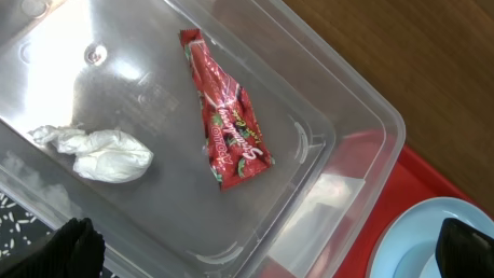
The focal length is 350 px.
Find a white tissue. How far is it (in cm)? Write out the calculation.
Position in the image: (112, 156)
Opposite edges: (88, 177), (91, 132)
Apparent size = √((91 − 88)² + (177 − 132)²) = 45 px
Actual size ≈ 3.2 cm
Depth = focal length × actual size ÷ apparent size = 350 × 3.2 ÷ 45 = 24.9 cm
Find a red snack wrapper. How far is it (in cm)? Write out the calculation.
Position in the image: (239, 155)
Opposite edges: (189, 30), (247, 178)
Apparent size = √((247 − 189)² + (178 − 30)²) = 159 px
Actual size ≈ 13.4 cm
Depth = focal length × actual size ÷ apparent size = 350 × 13.4 ÷ 159 = 29.5 cm
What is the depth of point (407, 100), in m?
0.386
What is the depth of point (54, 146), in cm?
25.1
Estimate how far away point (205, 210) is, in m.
0.292
